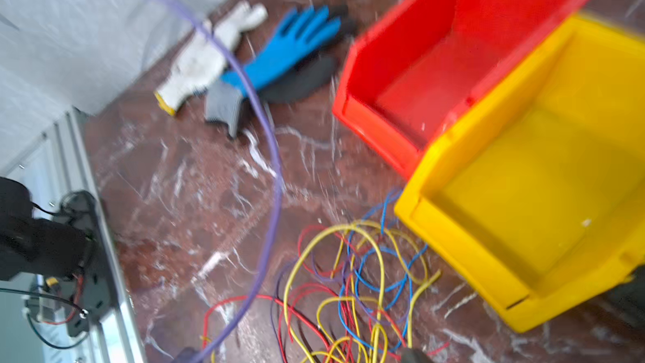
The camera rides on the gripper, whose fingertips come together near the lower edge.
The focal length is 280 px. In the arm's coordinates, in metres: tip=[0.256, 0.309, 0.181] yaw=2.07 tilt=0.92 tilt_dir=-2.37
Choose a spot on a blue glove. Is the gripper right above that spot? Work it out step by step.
Blue glove: pixel (304, 31)
Spot straight below the gripper: (365, 343)
Offset right in the image ≈ -0.047 m
Offset up in the image ≈ 0.348 m
Image right, in the arm's axes = (cos(yaw), sin(yaw)) = (cos(2.07), sin(2.07)) = (-0.479, 0.878)
Image up, in the arm's axes = (-sin(yaw), cos(yaw)) = (-0.878, -0.479)
Move = offset right · image right + offset up · image up = -0.047 · (-0.479, 0.878) + 0.348 · (-0.878, -0.479) = (-0.283, -0.208) m
Target = tip + move = (0.256, 0.309) + (-0.283, -0.208) = (-0.027, 0.101) m
Distance to move = √((-0.283)² + (-0.208)²) = 0.351 m
Lined up (within 0.02 m)? 0.351 ≥ 0.02, so no
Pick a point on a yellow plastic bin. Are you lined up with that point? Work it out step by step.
Yellow plastic bin: pixel (545, 194)
Spot straight below the gripper: (365, 343)
Offset right in the image ≈ 0.161 m
Offset up in the image ≈ 0.111 m
Image right, in the arm's axes = (cos(yaw), sin(yaw)) = (cos(2.07), sin(2.07)) = (-0.479, 0.878)
Image up, in the arm's axes = (-sin(yaw), cos(yaw)) = (-0.878, -0.479)
Move = offset right · image right + offset up · image up = 0.161 · (-0.479, 0.878) + 0.111 · (-0.878, -0.479) = (-0.175, 0.088) m
Target = tip + move = (0.256, 0.309) + (-0.175, 0.088) = (0.081, 0.397) m
Distance to move = √((-0.175)² + 0.088²) = 0.196 m
Lined up (within 0.02 m)? 0.196 ≥ 0.02, so no
